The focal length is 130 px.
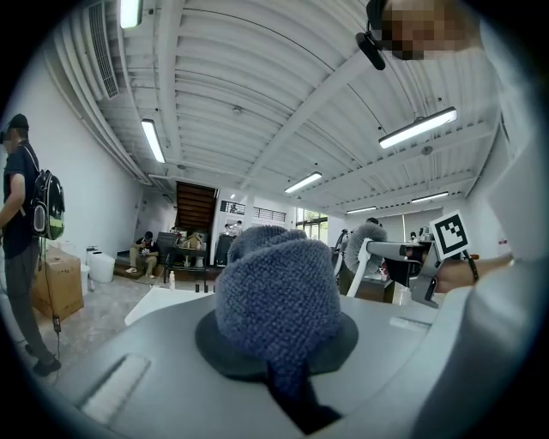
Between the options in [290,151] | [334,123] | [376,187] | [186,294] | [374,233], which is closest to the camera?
[374,233]

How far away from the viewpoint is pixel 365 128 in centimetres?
148.0

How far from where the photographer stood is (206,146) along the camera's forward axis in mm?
2105

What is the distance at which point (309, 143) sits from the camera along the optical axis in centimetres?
202.3

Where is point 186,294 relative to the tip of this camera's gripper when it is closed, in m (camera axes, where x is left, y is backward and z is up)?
(0.852, -0.883, -0.686)

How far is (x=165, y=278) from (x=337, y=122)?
4.226 metres

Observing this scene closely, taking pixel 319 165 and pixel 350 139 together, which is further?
pixel 319 165

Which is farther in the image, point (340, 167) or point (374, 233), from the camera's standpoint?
point (340, 167)

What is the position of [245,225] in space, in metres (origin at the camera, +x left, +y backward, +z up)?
(0.819, -3.608, -0.211)

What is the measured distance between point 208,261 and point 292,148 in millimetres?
3405

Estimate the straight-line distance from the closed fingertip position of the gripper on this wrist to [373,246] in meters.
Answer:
0.193

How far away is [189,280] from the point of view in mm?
2618

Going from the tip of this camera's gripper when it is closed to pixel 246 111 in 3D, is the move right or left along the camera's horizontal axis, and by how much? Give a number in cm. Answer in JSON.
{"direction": "left", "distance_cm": 39.1}

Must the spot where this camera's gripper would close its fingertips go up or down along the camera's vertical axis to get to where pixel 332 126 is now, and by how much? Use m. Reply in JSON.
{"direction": "up", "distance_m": 1.411}

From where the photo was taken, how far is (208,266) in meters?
3.109

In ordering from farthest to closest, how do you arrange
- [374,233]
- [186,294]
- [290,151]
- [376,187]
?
[376,187] > [290,151] > [186,294] > [374,233]

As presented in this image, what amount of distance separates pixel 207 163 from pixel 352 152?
3070 millimetres

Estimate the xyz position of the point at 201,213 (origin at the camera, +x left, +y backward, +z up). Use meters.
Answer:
(2.404, -3.906, 0.121)

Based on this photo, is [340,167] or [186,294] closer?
[186,294]

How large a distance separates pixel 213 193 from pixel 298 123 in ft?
10.606

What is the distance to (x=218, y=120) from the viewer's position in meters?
1.576

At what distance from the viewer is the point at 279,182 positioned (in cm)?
351.1

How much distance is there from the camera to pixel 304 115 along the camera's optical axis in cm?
133.1

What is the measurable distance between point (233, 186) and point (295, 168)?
1.780 meters

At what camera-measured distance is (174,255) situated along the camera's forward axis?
2.535m

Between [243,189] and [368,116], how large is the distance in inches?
129.72

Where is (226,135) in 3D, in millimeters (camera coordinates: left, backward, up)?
(800, -1884, 1386)
